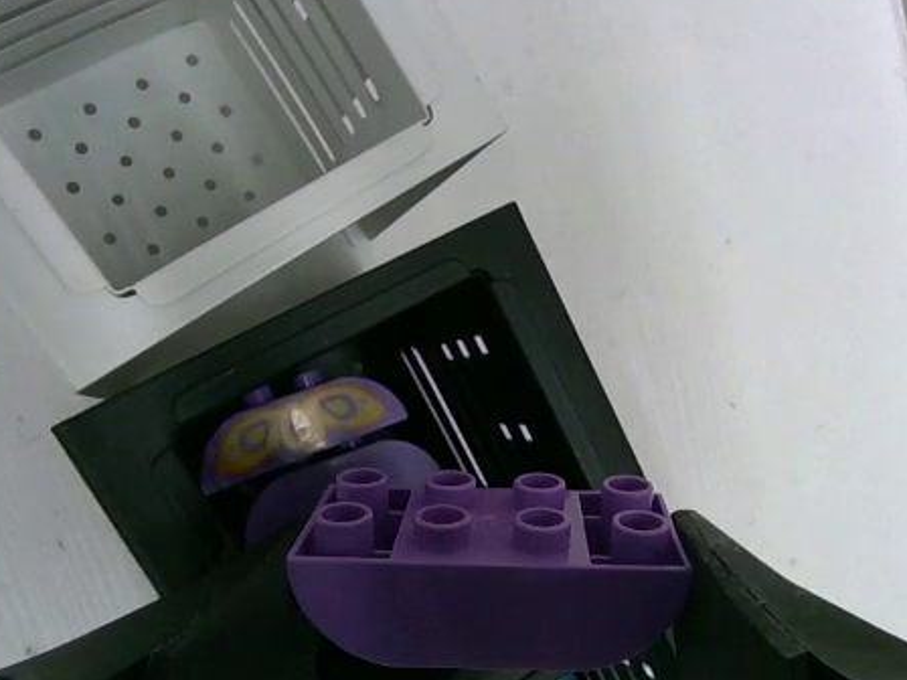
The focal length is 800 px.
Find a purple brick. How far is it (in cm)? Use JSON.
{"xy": [484, 573], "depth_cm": 12.5}
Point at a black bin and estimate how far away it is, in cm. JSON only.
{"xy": [140, 411], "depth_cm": 15.0}
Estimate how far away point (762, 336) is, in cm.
38.3
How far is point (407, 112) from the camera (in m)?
0.179
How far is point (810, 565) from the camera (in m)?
0.399
